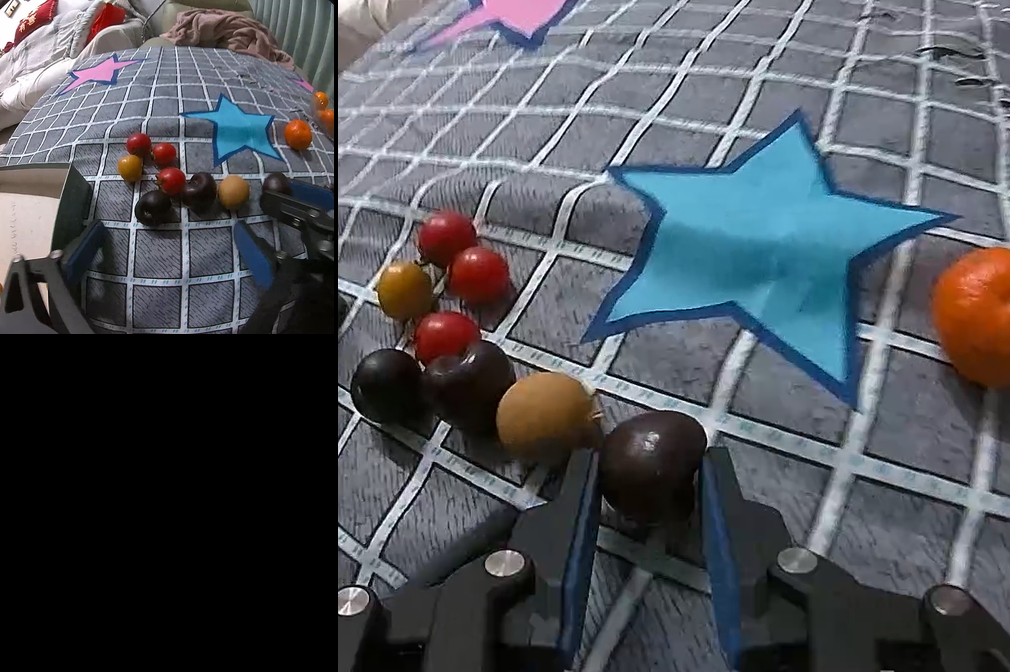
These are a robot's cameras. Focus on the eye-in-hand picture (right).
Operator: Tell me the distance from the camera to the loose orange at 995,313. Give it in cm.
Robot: 11.1 cm
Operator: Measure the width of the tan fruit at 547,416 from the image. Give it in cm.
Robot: 2.9 cm
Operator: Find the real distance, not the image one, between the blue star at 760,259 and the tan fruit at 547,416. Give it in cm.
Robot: 8.3 cm
